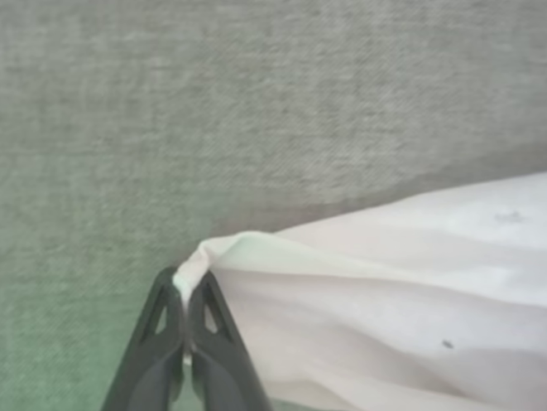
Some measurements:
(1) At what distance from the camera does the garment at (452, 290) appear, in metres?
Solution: 0.112 metres
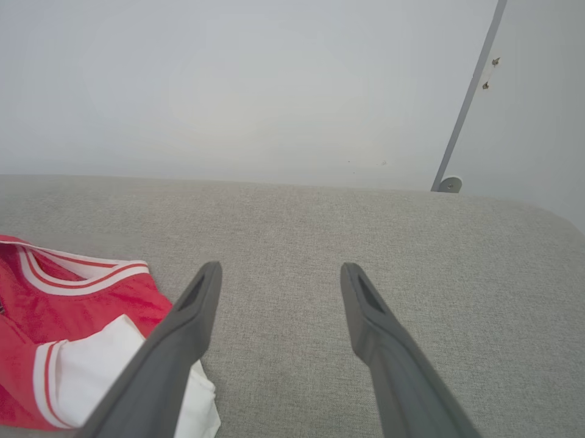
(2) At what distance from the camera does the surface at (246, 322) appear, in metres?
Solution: 0.252 metres
